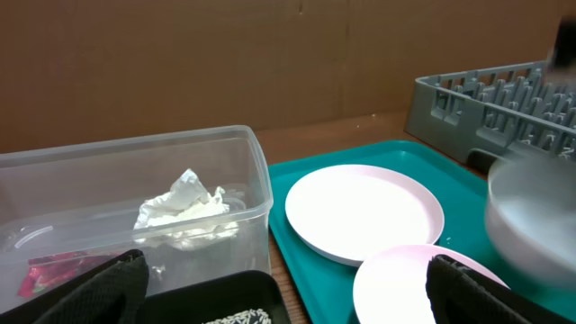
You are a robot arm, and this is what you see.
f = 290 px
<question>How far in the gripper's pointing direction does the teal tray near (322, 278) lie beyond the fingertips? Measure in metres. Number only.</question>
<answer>0.139</answer>
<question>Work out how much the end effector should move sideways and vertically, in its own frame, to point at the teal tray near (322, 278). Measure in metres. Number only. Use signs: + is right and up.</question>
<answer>0.034, -0.158</answer>
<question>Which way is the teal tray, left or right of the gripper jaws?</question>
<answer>right</answer>
